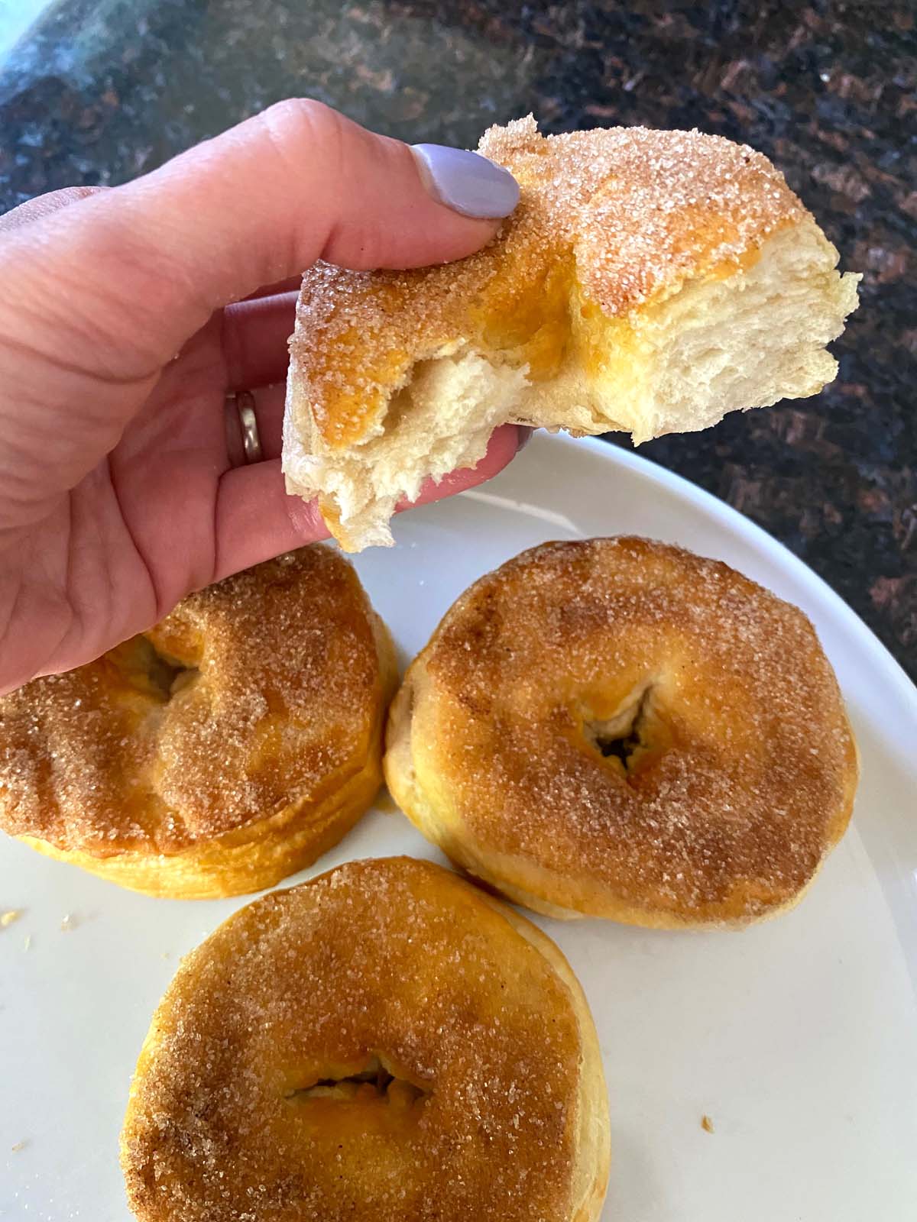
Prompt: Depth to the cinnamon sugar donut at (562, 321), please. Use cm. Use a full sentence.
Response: From the viewpoint of this photo, the cinnamon sugar donut at (562, 321) is 16.6 centimetres away.

